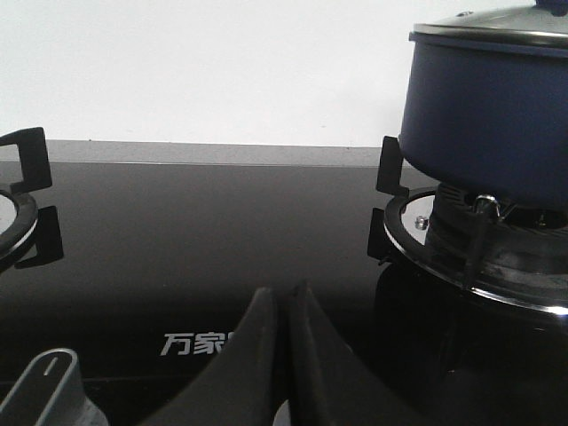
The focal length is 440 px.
Q: Lateral offset, tool tip to the pot near column 488, row 116, in centimeters? Tell me briefly.
A: It's 11.3 cm right.
Q: Robot self-check: advance 4 cm in gripper direction; still short of the silver knob near column 40, row 390?
A: No
Q: How far left/right must the TCP travel to sit in line with the silver knob near column 40, row 390, in centimeters? Tell me briefly.
A: Close to 8.7 cm left.
Q: How much does the wrist need to advance for the fingertips to be even with the pot near column 488, row 116, in centimeters? Tell me briefly.
A: Roughly 14.0 cm ahead of the tips.
Q: Where is the silver knob near column 40, row 390 vertically relative to where my hand is pointing, in the wrist camera image, in centimeters? Tell me briefly.
A: Should be 4.9 cm down.
